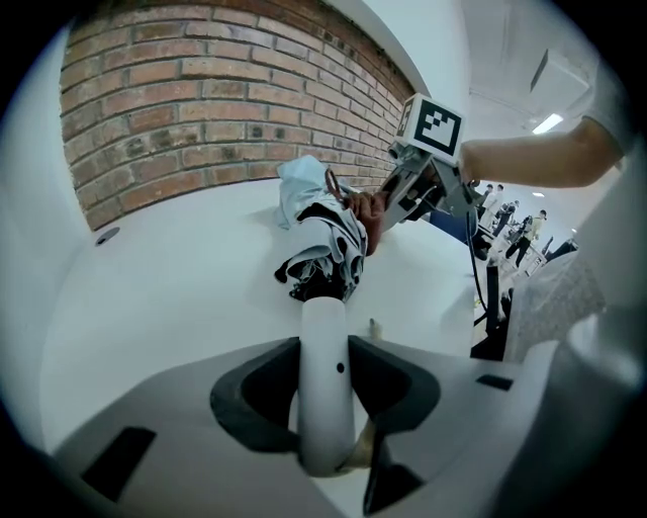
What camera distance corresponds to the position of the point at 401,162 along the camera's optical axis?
18.7 cm

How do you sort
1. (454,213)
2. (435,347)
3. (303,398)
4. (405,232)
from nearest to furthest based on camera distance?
1. (303,398)
2. (435,347)
3. (454,213)
4. (405,232)

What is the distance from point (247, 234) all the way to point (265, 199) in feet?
0.50

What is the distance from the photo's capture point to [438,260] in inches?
9.42

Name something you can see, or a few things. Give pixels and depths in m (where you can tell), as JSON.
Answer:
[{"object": "folded umbrella", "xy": [329, 249], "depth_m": 0.118}, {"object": "red brick wall", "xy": [222, 91]}]

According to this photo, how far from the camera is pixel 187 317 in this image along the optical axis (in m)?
0.11

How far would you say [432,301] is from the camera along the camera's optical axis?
0.16 metres

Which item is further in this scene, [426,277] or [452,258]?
[452,258]

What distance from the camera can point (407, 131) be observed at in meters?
0.13

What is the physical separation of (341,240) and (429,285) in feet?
0.51

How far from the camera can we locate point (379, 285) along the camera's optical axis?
173 millimetres

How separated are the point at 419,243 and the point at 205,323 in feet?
1.14

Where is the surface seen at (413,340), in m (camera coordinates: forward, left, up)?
(0.124, -0.087, -0.076)

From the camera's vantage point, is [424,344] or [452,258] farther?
[452,258]

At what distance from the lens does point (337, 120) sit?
0.50 m

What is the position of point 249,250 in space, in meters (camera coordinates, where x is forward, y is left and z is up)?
(0.187, 0.095, 0.014)

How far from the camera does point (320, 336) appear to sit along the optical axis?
98 millimetres

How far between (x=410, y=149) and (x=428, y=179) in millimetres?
45
